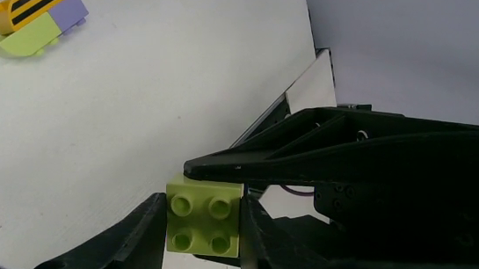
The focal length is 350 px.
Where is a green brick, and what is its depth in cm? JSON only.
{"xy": [203, 207], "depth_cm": 14.2}
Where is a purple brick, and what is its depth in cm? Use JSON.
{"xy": [70, 11], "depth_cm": 28.1}
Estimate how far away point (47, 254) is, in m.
0.33
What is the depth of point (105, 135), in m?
0.36
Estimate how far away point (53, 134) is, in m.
0.32
